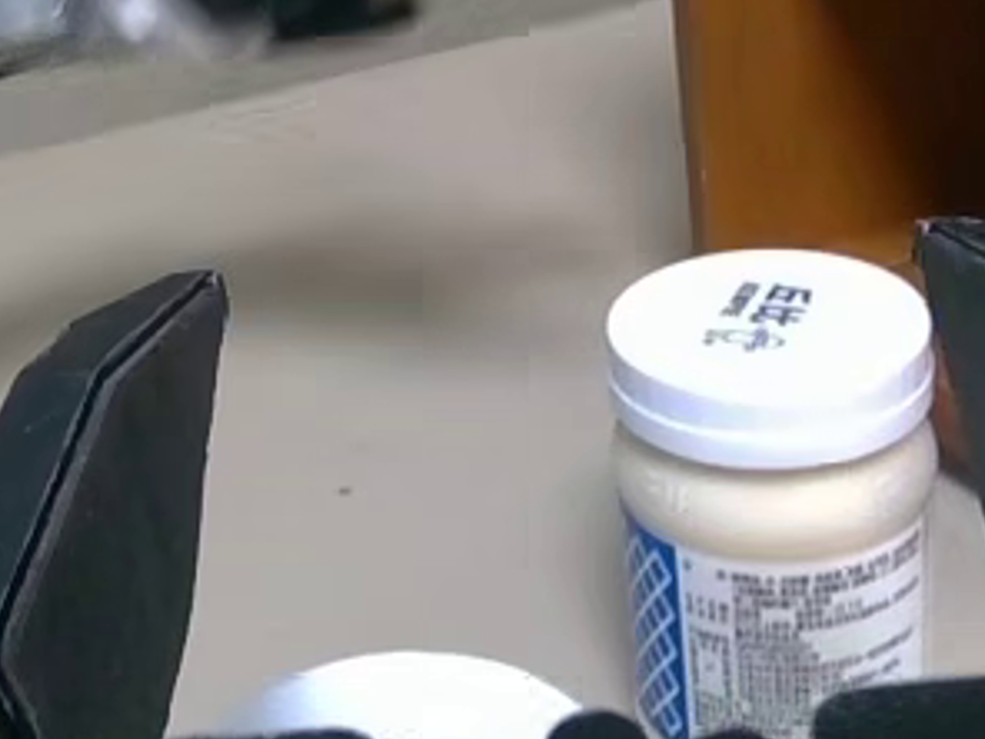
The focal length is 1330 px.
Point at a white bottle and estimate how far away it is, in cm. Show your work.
Position in the image: (773, 371)
Opposite edges: (626, 512), (925, 496)
Size in pixels = √((925 - 626)² + (512 - 496)²) = 299 px
Real size ≈ 4.8 cm
Distance from the camera = focal length · real size / size in pixels = 1330 · 4.8 / 299 = 21.4 cm
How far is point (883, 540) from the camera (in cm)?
21.2
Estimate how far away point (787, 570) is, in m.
0.21
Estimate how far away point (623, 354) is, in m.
0.22
